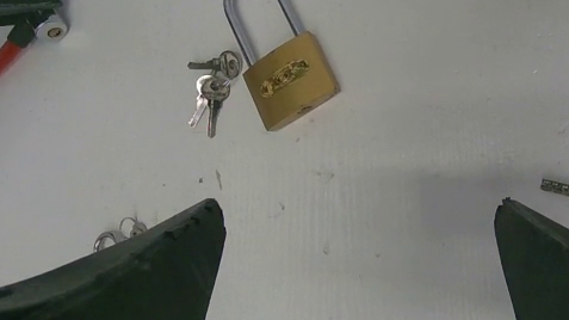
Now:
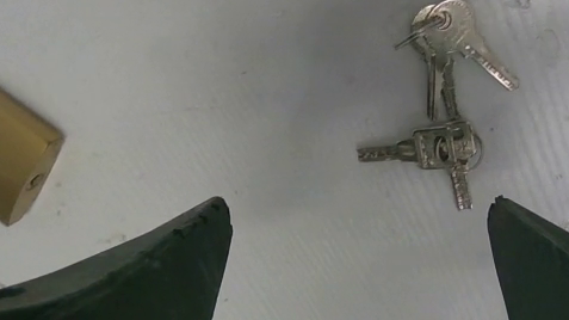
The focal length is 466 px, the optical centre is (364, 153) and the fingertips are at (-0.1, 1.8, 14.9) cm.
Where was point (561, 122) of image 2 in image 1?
out of view
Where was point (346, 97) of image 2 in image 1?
[553, 141]
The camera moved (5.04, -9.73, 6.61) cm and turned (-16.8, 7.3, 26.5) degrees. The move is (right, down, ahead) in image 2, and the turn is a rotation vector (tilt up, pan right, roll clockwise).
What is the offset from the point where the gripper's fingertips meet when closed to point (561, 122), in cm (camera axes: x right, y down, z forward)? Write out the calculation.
Match in image 1: out of view, so can't triangulate
Depth by eye ≈ 17.7 cm
Right of the camera = (x - centre x) * depth / focal length = (561 - 364) * 17.7 / 466 = 7.5 cm
Down from the camera = (y - centre y) * depth / focal length = (122 - 153) * 17.7 / 466 = -1.2 cm
From the fingertips = (right, down, depth) - fingertips = (7.5, -1.2, 17.7) - (-0.1, 1.8, 14.9) = (7.6, -3.0, 2.8) cm
Between the fingers? no
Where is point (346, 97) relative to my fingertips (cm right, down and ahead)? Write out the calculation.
Match in image 1: (553, 141)
Lens distortion: small
With the camera's turn undone = (553, 141) rotated by (16.8, -7.3, -26.5) degrees = (442, -68)
Disparity in y = -68 - 97 = -165 px
Pixels from centre = -68 - 153 = -221 px
Depth = (focal length * move down - pixels from centre * move ahead) / disparity = (466 * (-9.73) - (-221) * 6.61) / (-165) = (-4534.18 - (-1460.81)) / (-165) = -3073.37 / (-165) = 18.6 cm
Right of the camera = (x - centre x) * depth / focal length = (346 - 364) * 18.6 / 466 = -0.7 cm
Down from the camera = (y - centre y) * depth / focal length = (97 - 153) * 18.6 / 466 = -2.2 cm
From the fingertips = (right, down, depth) - fingertips = (-0.7, -2.2, 18.6) - (-0.1, 1.8, 14.9) = (-0.6, -4.0, 3.7) cm
Between the fingers? no
